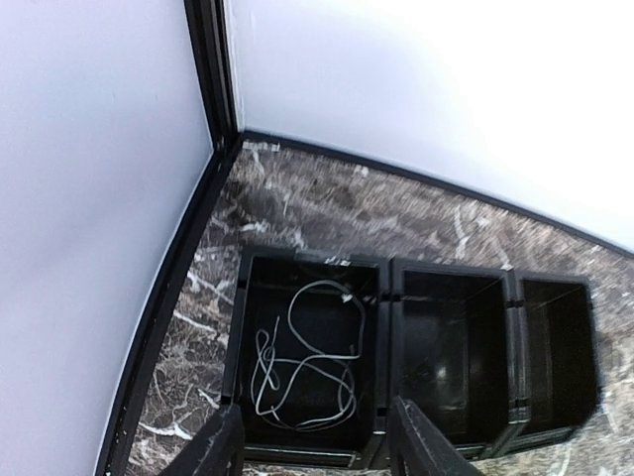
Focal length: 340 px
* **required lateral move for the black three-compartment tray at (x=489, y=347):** right
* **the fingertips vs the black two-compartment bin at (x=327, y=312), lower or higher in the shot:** lower
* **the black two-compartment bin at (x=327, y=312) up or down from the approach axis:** down
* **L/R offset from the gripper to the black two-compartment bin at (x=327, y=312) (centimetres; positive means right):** 1.5
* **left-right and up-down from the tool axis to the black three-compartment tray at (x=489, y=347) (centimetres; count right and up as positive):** (16.7, -11.9)
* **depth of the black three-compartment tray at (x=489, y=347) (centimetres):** 27.8
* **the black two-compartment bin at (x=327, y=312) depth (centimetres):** 32.9
